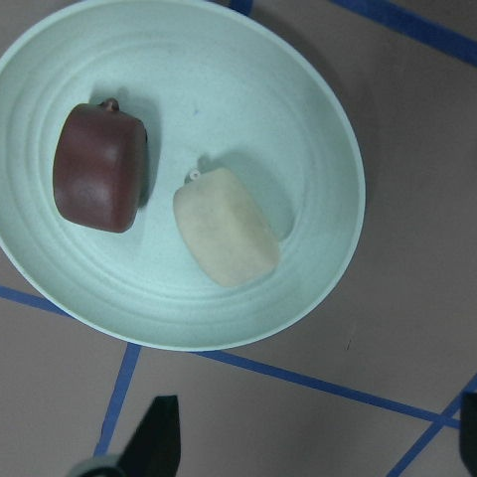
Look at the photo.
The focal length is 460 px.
<question>The pale green plate @ (x=222, y=93) — how much sideways and how much up or down to line up? In centimetres, please. Round it.</question>
<answer>Left by 4 cm, up by 12 cm</answer>
<question>How deep is the pale green plate @ (x=222, y=93) relative to the fingertips, in the gripper's pointing direction? In centimetres, please. Round it.</question>
<answer>8 cm</answer>
